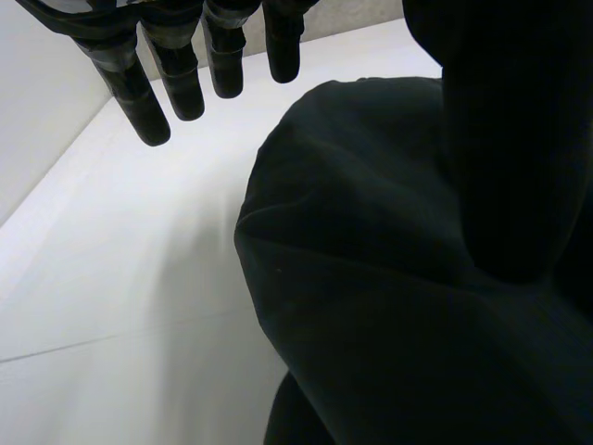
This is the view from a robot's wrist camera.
Q1. How far does the camera sit from the spot at [44, 168]? Spell it out.
A1. forty-three centimetres

Q2. Of the spot at [145, 240] and the spot at [123, 163], which is a longer way from the camera?
A2. the spot at [123, 163]

Q3. Measure the straight-line distance from the spot at [35, 213] to the spot at [158, 374]. Spell it out.
A3. twenty-five centimetres

Q4. Distance to the spot at [35, 213] exceeds distance to the spot at [158, 374] by how much? Spell it out.
A4. thirteen centimetres

Q5. The spot at [31, 146] — depth? Spell it out.
A5. forty-three centimetres

Q6. How far away does the spot at [41, 85] sit from the point where this was shot? Spell it out.
A6. forty-six centimetres

Q7. Distance of the spot at [41, 85] relative to the spot at [145, 240]? Spell it out.
A7. thirty-one centimetres

